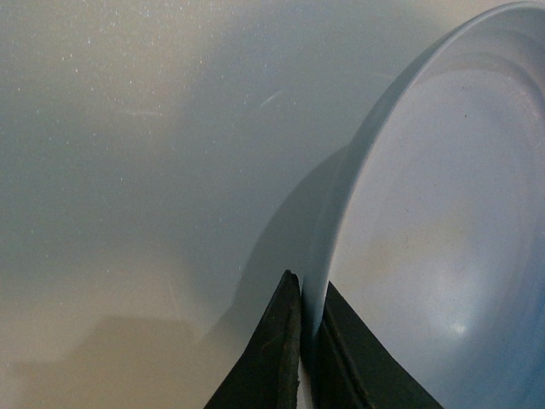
Can you tell how far the plate @ (426,214) is from the camera in meters? Tell me briefly.
Answer:
0.138 m or so.
Can you tell how far the surface at (417,37) is from the camera in meters? Tell me briefly.
Answer:
0.174 m or so.
Can you tell how far the surface at (391,275) is from the camera in meters? Tell me briefly.
Answer:
0.132 m or so.
